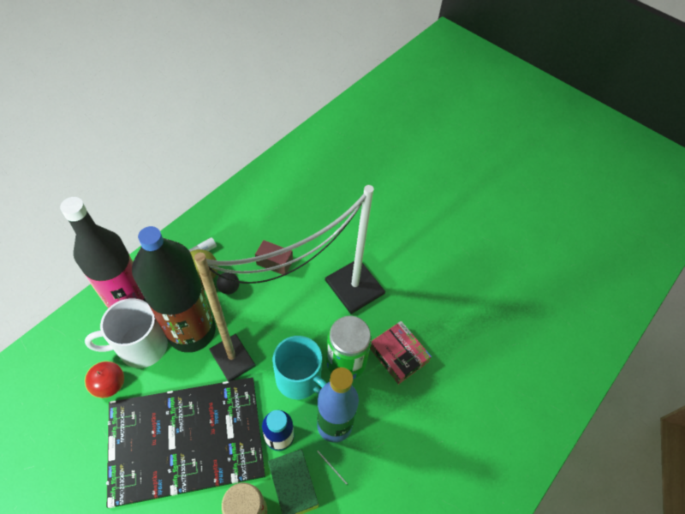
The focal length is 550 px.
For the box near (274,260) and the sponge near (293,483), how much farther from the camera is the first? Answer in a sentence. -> From the camera, the box near (274,260) is more distant than the sponge near (293,483) by 20.7 centimetres.
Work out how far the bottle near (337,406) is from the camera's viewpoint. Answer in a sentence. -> Along the camera's viewing axis, the bottle near (337,406) is 77.5 centimetres out.
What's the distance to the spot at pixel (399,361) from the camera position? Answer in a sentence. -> The z-distance from the camera to the spot at pixel (399,361) is 96.1 centimetres.
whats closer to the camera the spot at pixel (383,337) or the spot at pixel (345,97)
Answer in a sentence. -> Measured from the camera, the closer of the spot at pixel (383,337) and the spot at pixel (345,97) is the spot at pixel (383,337).
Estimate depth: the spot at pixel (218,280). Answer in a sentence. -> The spot at pixel (218,280) sits 102.1 centimetres from the camera.
